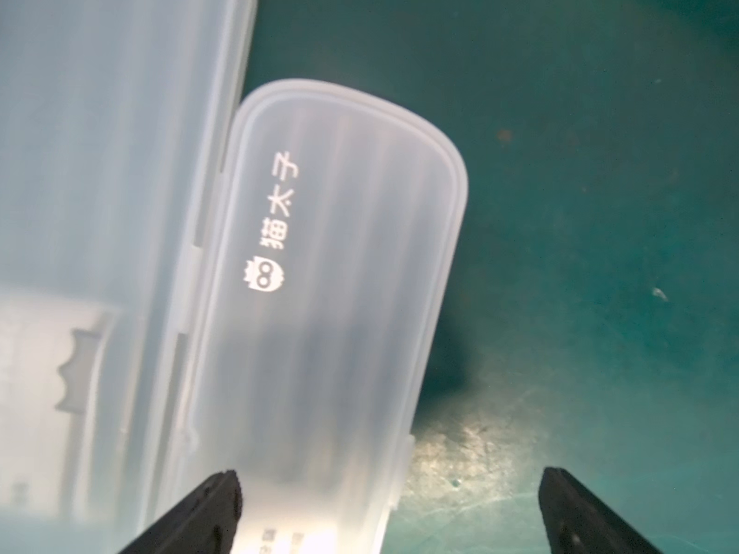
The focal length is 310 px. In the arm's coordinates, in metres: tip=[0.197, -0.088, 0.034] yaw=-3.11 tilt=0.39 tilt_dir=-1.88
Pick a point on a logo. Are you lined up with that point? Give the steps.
Logo: at (270, 275)
Where the gripper would land: (385, 433)
Gap right in the picture ≈ -0.037 m
Gap up in the picture ≈ 0.054 m
Picture right, in the arm's axes = (cos(yaw), sin(yaw)) = (cos(-3.11), sin(-3.11)) = (-1.000, -0.032)
Picture up, in the arm's axes = (-sin(yaw), cos(yaw)) = (0.032, -1.000)
Move = gap right × picture right + gap up × picture up = -0.037 × (-1.000, -0.032) + 0.054 × (0.032, -1.000) = (0.039, -0.053) m
Target = tip + move = (0.197, -0.088) + (0.039, -0.053) = (0.236, -0.141) m
Length of the move = √(0.039² + (-0.053)²) = 0.066 m
Lined up (within 0.02 m)? 0.066 ≥ 0.02, so no
